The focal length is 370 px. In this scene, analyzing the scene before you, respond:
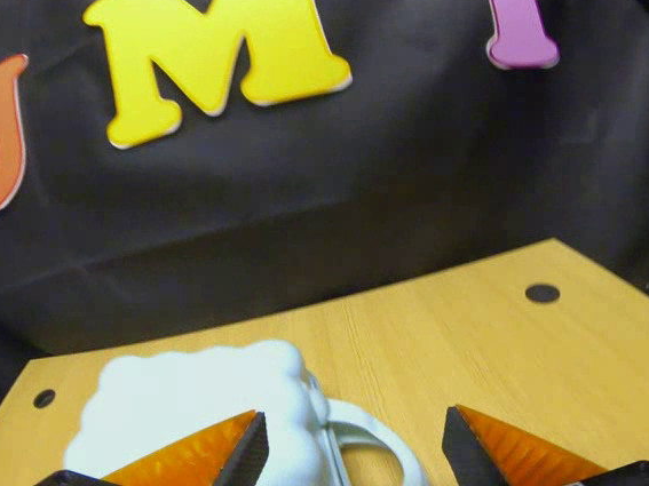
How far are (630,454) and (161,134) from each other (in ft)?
2.200

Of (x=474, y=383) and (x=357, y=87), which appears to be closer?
(x=474, y=383)

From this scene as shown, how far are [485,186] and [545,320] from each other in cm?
24.0

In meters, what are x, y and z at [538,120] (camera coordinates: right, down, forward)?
(0.324, -0.222, 0.463)

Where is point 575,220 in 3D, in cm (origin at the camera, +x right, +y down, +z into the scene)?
(44.2, -5.3, 53.4)

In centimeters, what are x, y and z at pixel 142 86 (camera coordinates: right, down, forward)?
(-24.7, -23.9, 40.1)

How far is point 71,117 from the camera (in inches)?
15.69

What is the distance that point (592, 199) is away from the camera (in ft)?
1.706

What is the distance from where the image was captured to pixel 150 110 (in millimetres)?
416

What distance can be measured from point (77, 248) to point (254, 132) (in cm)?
33.8

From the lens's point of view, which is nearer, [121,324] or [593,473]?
[593,473]

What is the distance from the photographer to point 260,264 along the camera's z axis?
0.521 metres

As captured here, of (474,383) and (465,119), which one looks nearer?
(474,383)

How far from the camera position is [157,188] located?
0.457 meters

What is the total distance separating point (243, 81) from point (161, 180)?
0.596ft

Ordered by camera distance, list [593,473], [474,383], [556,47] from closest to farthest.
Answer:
[593,473]
[474,383]
[556,47]

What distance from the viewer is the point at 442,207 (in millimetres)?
511

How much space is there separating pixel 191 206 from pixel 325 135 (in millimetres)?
209

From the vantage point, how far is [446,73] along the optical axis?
17.04 inches

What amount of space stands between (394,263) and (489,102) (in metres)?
0.313

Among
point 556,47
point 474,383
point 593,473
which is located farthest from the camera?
point 556,47

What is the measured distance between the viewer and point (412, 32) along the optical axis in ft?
1.339

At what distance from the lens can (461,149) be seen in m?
0.476
